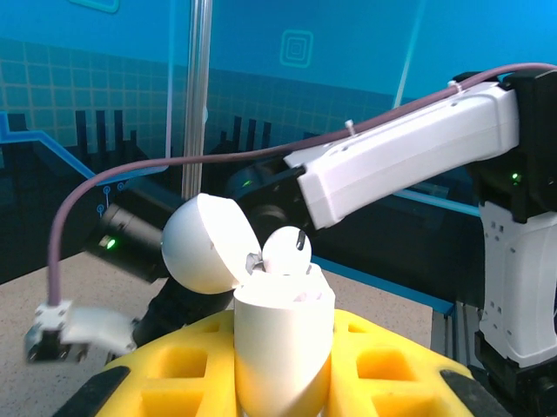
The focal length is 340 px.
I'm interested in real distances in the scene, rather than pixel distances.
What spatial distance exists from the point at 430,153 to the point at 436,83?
48.6cm

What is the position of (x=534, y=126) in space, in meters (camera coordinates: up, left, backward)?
(0.061, -0.192, -0.251)

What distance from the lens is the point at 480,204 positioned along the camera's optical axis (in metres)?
0.350

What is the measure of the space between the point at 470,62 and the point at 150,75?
661 millimetres

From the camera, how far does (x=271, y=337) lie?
0.062 m

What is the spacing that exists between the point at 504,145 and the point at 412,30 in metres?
0.489

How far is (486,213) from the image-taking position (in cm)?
34.7

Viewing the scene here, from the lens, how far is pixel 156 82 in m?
0.780

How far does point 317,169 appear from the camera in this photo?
248 millimetres

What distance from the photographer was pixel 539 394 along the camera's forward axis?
37.0cm

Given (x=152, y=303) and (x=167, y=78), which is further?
(x=167, y=78)

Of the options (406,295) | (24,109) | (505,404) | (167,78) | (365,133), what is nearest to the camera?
(365,133)

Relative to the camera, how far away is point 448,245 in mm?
722

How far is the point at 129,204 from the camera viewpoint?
243mm

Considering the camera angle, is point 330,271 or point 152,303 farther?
point 330,271

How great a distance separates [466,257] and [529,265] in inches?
16.34

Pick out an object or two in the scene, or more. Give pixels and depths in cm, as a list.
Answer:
- white charging case (283,334): 6.2 cm

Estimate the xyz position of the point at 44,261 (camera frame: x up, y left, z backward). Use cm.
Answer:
(-10.4, 45.1, -64.8)
